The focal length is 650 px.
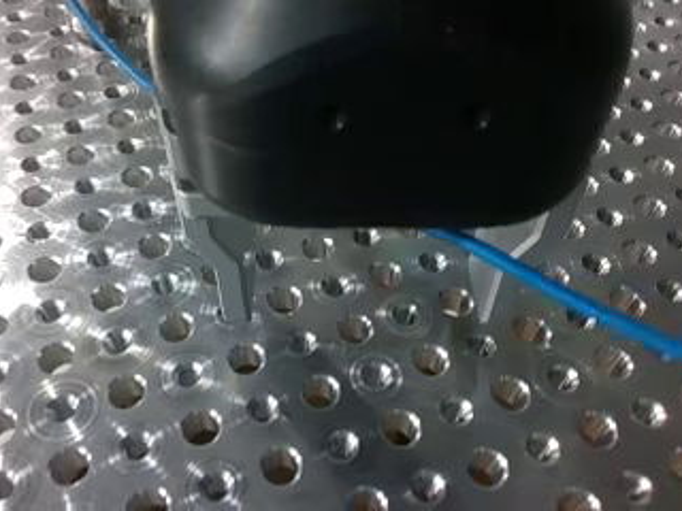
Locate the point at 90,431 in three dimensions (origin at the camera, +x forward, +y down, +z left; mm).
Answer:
(143, 39, 56)

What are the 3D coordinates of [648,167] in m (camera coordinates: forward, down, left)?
(0.212, -0.028, -0.098)

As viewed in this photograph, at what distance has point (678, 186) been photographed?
0.204 metres

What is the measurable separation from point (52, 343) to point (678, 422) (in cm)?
15.0

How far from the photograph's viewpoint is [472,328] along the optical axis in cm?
16.6

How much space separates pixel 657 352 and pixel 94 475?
5.38 inches

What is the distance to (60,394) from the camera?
14.8cm

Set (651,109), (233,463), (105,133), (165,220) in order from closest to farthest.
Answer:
(233,463)
(165,220)
(105,133)
(651,109)

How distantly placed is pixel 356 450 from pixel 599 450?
2.15 inches

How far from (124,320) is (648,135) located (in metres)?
0.175

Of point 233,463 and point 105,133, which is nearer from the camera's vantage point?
point 233,463

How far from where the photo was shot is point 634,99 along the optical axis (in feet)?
0.759

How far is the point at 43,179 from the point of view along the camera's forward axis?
0.191 metres

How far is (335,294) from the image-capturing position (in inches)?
6.93

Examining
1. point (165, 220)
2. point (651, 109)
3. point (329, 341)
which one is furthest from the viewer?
point (651, 109)

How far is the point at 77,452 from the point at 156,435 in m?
0.017

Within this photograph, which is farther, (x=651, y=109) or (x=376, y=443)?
(x=651, y=109)

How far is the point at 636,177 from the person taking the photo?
8.12 inches

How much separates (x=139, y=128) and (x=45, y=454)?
10.9 cm

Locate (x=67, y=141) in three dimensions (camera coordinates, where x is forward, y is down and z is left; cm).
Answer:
(20.2, -3.6, 8.6)

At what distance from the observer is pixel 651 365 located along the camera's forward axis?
0.162 m

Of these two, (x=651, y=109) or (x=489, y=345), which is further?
(x=651, y=109)

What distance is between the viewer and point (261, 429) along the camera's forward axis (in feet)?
0.477
